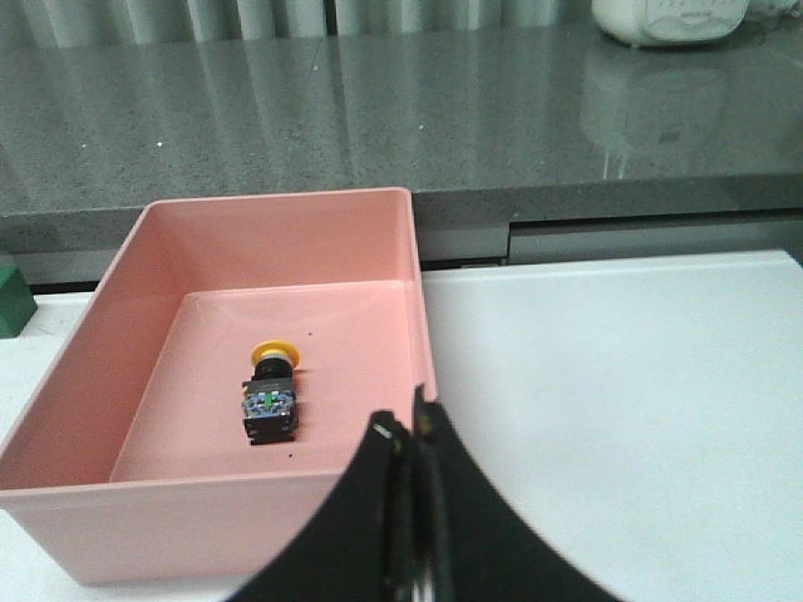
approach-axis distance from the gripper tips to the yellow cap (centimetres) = 35
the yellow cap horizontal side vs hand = left
